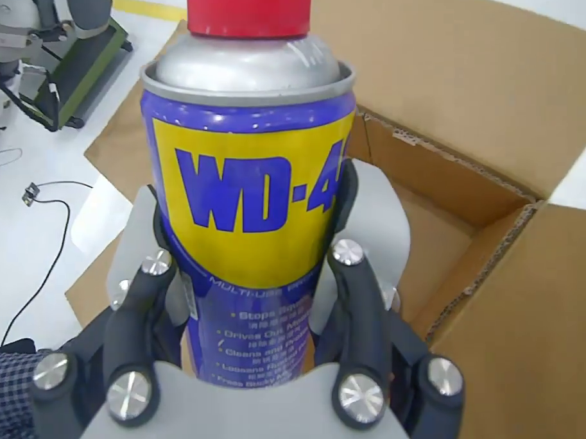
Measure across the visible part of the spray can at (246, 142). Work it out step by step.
Actual span: about 5.5 cm
Opposite edges: (148, 142), (345, 142)
Span in the image = 345 - 148 = 197 px
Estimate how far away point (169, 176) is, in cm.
8.6
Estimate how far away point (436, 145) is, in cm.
24.9
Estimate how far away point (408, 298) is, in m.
0.362
